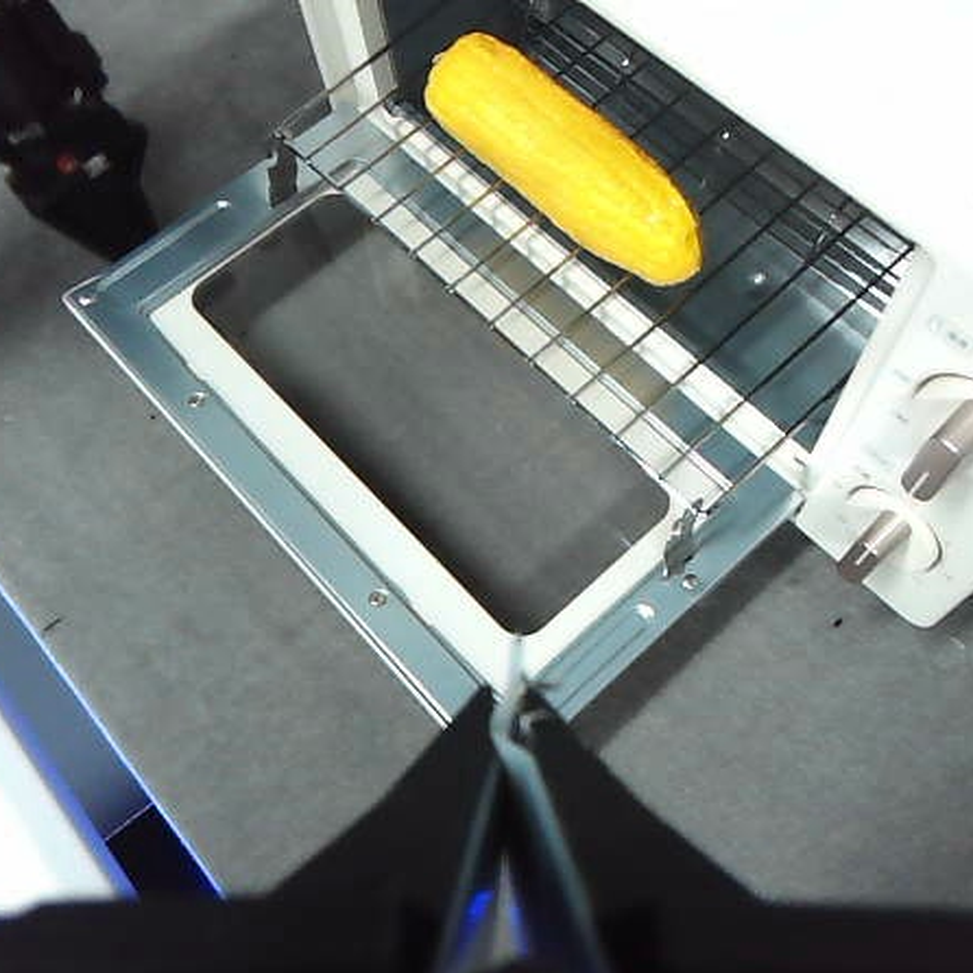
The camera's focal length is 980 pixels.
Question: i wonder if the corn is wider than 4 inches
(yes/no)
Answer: No

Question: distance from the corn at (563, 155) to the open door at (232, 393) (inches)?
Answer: 6.7 inches

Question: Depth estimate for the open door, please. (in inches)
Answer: 16.5 inches

